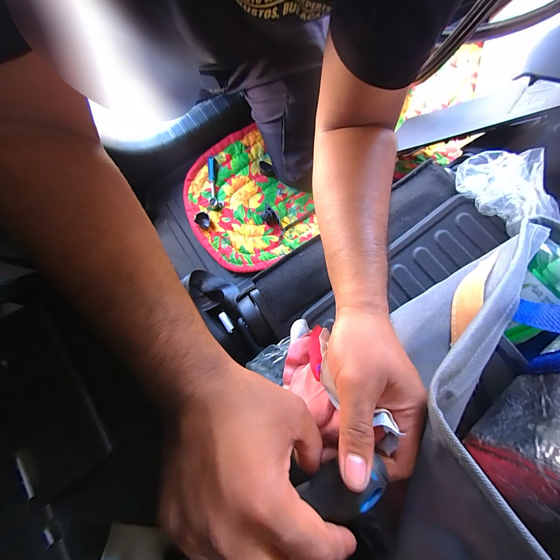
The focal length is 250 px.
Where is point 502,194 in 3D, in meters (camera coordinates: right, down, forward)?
(0.356, -0.137, 0.400)

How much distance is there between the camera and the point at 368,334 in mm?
196

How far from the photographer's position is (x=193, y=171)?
64.5cm

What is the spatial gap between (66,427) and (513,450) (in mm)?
323

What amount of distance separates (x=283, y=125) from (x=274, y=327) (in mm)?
397

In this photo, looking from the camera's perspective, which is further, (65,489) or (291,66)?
(291,66)

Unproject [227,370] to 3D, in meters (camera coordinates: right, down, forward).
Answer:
(-0.037, 0.063, 0.176)

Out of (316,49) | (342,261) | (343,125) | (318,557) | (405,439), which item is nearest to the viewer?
(318,557)

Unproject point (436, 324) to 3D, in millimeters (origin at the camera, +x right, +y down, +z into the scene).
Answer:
(156, 44, 250)

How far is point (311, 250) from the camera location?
42.9 centimetres

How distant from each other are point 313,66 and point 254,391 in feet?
1.700

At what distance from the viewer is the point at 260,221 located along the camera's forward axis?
619 millimetres

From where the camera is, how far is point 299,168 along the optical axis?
55.1 cm

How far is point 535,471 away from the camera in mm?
162

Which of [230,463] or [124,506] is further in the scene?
[124,506]

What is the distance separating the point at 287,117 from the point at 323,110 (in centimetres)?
21.1

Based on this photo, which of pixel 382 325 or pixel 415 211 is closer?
pixel 382 325

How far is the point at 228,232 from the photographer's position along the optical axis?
0.617 metres

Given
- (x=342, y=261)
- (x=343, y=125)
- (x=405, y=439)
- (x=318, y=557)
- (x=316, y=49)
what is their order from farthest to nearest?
(x=316, y=49)
(x=343, y=125)
(x=342, y=261)
(x=405, y=439)
(x=318, y=557)

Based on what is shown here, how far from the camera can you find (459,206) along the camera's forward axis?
0.430 meters

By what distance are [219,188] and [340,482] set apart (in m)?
0.632

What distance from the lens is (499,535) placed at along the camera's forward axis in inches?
5.64

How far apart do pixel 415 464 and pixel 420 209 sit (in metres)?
0.390
